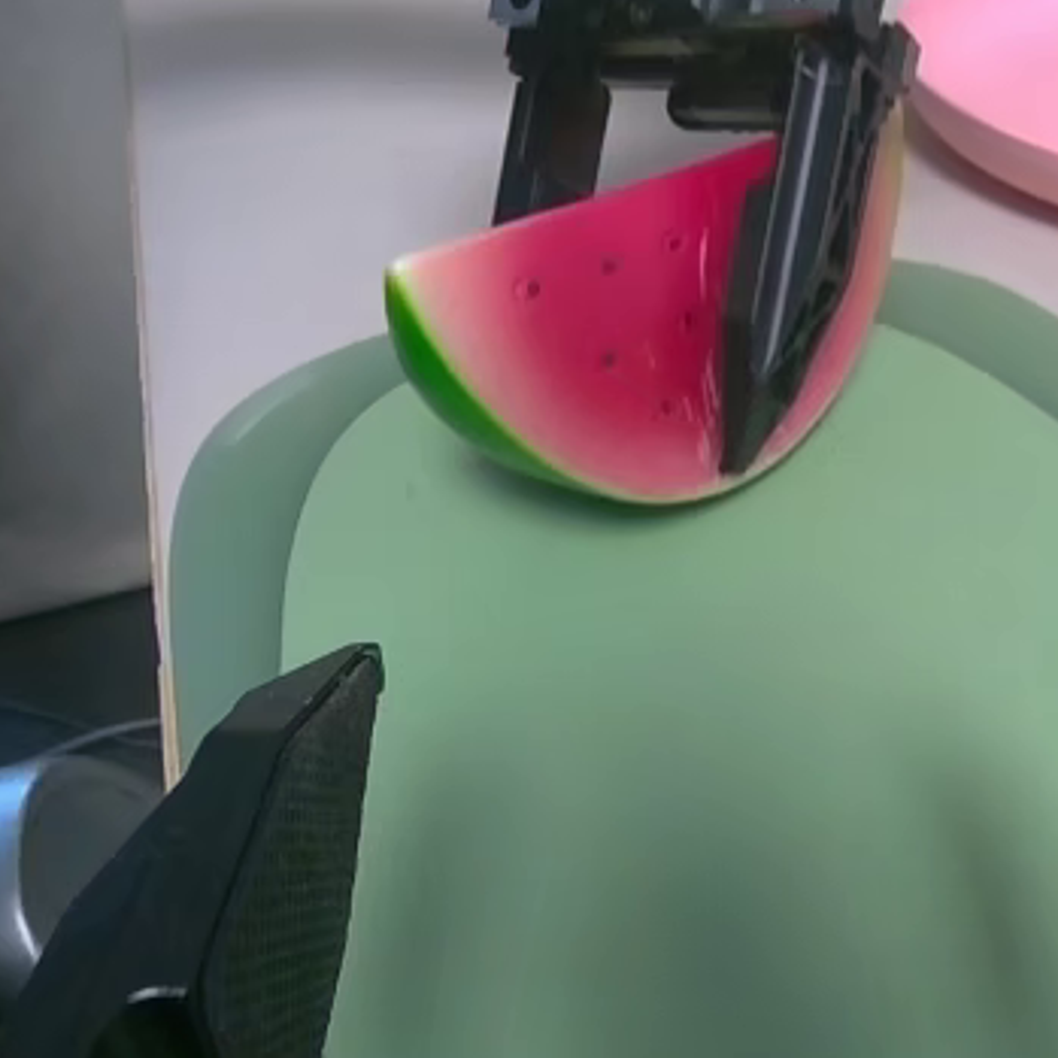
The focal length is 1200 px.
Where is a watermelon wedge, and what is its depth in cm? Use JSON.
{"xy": [559, 328], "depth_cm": 22.1}
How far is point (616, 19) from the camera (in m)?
0.248
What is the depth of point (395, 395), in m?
0.281
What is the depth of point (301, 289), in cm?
32.2
